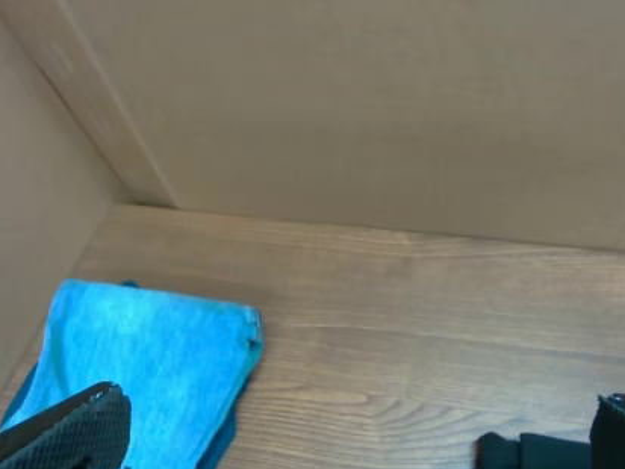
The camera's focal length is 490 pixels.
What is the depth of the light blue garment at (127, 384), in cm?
54.8
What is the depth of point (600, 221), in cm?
66.0
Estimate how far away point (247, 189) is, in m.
0.73
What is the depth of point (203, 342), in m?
0.55
